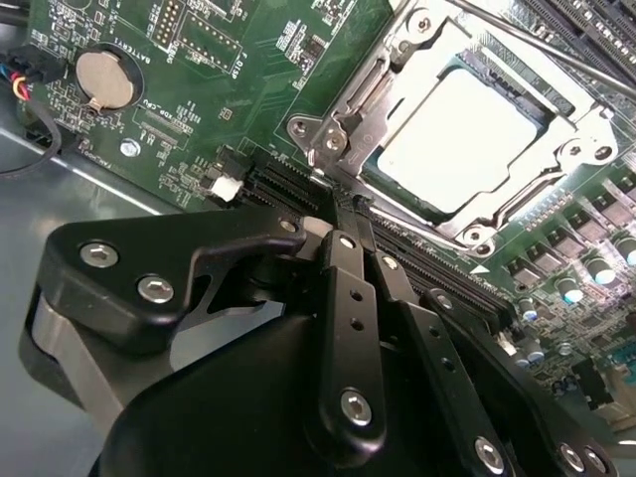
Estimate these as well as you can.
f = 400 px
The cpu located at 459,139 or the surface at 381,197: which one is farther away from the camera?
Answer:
the surface at 381,197
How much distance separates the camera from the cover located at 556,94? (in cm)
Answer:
12.8 cm
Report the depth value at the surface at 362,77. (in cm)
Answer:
12.8 cm
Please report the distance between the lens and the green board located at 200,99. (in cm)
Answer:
14.3 cm
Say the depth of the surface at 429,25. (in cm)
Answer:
11.6 cm
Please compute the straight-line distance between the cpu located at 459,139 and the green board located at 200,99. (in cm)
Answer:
9.3 cm
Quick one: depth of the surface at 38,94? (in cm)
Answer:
14.8 cm
